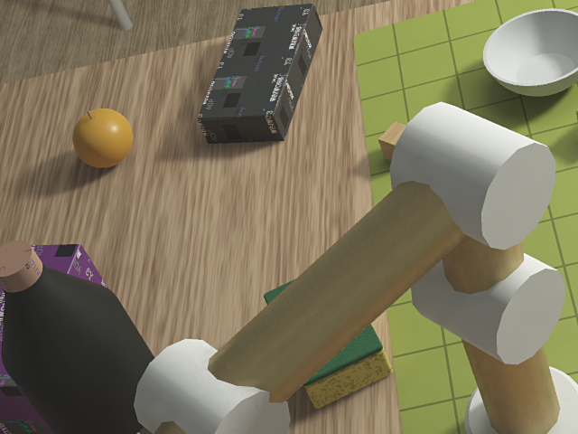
Is it the point at (x=61, y=247) or the point at (x=168, y=56) that's farther from the camera?
the point at (x=168, y=56)

Is it the point at (x=517, y=200) or the bowl near (x=535, y=52) that's farther from the camera?
the bowl near (x=535, y=52)

Is it the point at (x=312, y=345) or the point at (x=248, y=26) that's farther from the camera?
the point at (x=248, y=26)

Where along the depth axis is the box near (x=261, y=75), counting from the camera?
133 centimeters

Between the bowl near (x=535, y=52) and the box near (x=261, y=75), how far is it?
27 centimeters

